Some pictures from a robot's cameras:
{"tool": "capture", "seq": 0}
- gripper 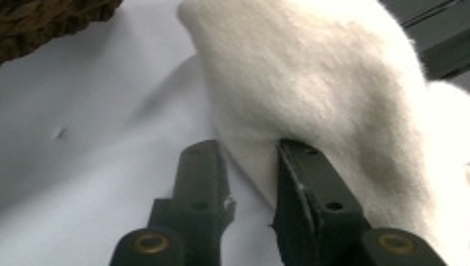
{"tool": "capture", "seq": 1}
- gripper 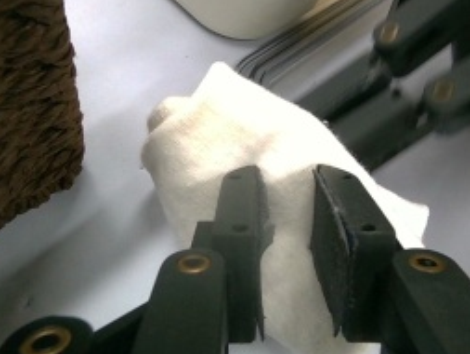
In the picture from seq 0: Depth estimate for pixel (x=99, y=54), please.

~11.4 cm

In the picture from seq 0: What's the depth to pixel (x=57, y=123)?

~10.3 cm

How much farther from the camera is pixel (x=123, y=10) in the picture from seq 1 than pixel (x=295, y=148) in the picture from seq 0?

8.0 cm

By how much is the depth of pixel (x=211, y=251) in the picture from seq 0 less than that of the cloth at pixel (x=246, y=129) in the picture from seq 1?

2.4 cm

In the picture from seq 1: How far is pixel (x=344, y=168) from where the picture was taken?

~9.6 cm

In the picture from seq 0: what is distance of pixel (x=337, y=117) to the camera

~8.7 cm

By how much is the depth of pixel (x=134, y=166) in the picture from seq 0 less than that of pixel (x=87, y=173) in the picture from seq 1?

2.4 cm

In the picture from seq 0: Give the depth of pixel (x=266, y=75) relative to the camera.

~8.7 cm

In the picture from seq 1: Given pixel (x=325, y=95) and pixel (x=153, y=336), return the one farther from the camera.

Pixel (x=325, y=95)

